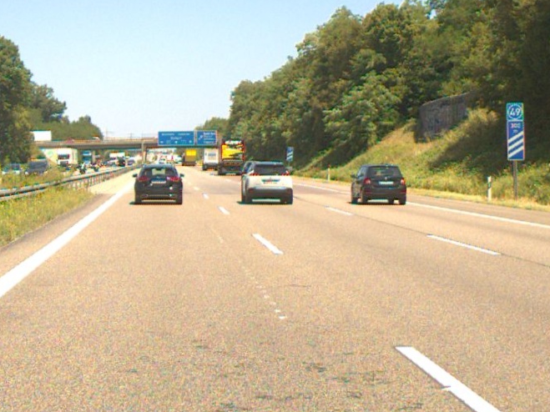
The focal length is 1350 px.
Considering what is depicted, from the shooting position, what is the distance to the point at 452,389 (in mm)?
9345

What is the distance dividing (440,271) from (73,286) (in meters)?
5.48

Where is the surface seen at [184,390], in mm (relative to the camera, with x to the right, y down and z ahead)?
(-620, 1195, 9191)

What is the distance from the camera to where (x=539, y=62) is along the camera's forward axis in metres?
66.7

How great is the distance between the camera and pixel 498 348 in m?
11.4

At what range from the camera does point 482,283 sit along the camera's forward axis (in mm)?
17454

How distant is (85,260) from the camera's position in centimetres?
2073

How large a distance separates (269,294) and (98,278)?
2966mm

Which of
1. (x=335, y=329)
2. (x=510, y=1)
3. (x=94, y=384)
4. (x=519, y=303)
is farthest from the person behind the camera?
(x=510, y=1)

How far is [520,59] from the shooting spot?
2754 inches

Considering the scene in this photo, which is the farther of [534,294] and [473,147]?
[473,147]

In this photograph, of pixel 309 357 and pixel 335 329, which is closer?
pixel 309 357

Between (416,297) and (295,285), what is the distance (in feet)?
6.09

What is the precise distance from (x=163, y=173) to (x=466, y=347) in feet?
119

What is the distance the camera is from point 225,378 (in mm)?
9549

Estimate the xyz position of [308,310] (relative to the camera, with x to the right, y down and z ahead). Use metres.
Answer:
(0.34, 1.04, 14.11)

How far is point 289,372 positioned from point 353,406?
148 cm

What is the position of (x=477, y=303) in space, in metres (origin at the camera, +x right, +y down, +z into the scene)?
(2.21, 1.01, 14.95)

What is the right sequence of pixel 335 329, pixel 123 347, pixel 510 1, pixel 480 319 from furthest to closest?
pixel 510 1, pixel 480 319, pixel 335 329, pixel 123 347

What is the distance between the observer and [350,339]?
11818 mm

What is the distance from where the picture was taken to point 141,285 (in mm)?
16623

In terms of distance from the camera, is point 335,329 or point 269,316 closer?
point 335,329

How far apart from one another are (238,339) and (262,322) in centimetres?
124
